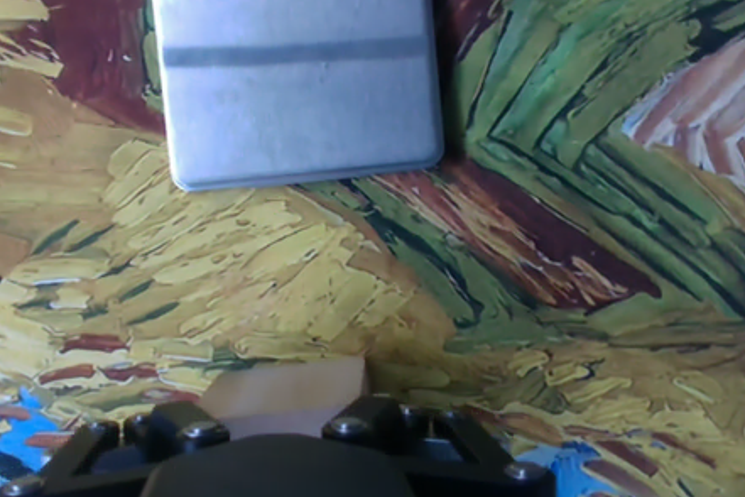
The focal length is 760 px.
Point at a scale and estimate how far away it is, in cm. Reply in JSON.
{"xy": [296, 39], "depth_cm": 27.4}
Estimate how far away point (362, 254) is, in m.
0.287
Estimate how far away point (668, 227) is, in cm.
27.4
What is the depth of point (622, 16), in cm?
27.3
